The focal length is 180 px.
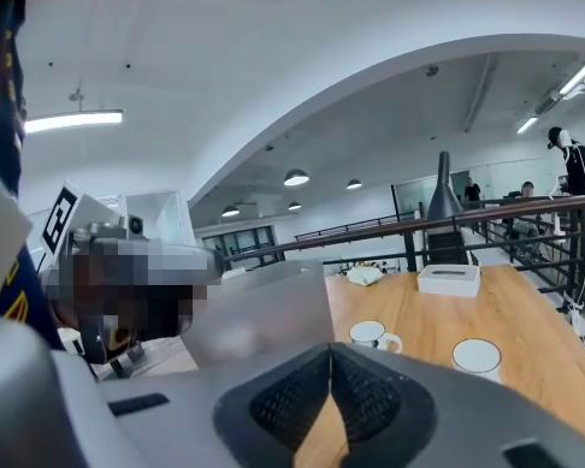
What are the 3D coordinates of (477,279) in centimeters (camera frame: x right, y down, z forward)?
(58.1, 13.5, 37.8)

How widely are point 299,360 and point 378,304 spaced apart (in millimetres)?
604

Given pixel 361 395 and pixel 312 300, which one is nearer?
pixel 361 395

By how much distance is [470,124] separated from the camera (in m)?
3.02

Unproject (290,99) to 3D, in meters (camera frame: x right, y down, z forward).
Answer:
(-0.062, -1.215, 1.477)

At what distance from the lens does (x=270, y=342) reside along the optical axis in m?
0.35

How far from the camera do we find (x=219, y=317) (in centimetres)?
31.2

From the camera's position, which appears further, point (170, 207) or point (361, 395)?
point (170, 207)

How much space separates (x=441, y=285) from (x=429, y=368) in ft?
2.07

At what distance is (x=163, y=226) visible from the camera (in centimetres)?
394.1

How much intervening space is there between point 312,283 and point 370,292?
421mm

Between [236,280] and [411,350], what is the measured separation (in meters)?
0.52

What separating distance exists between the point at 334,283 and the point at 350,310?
0.36 m

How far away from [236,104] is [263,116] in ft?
2.17

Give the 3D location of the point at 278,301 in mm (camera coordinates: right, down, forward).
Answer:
(-32, 139, 363)

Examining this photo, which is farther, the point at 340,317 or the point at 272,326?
the point at 340,317

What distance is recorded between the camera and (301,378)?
0.237 ft

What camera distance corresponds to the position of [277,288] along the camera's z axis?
36.3cm

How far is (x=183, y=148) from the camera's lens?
126.79 inches

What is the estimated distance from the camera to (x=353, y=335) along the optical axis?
1.053 ft

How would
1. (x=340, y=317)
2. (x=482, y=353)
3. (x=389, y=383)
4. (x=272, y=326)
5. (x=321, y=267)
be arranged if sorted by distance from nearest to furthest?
(x=389, y=383) → (x=482, y=353) → (x=272, y=326) → (x=321, y=267) → (x=340, y=317)

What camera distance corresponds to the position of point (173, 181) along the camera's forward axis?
309.6 cm

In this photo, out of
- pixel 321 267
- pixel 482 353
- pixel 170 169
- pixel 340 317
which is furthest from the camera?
pixel 170 169
